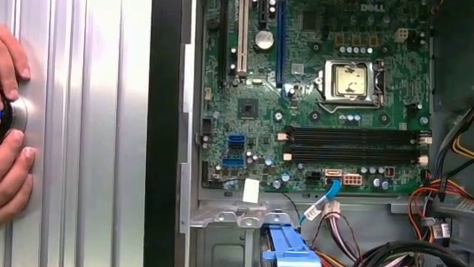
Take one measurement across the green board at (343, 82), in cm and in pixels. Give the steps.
Physical size: about 24.6 cm
Edge pixels: (204, 77), (428, 86)
Size in the image = sqrt((428 - 204)^2 + (86 - 77)^2) = 224 px
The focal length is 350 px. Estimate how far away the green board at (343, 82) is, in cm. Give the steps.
Depth = focal length * physical size / size in the image = 350 * 24.6 / 224 = 38.4 cm
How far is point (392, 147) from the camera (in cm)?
37.7
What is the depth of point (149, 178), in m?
0.219
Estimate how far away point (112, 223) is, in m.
0.391
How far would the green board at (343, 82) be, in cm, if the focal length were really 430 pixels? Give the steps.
Depth = focal length * physical size / size in the image = 430 * 24.6 / 224 = 47.2 cm
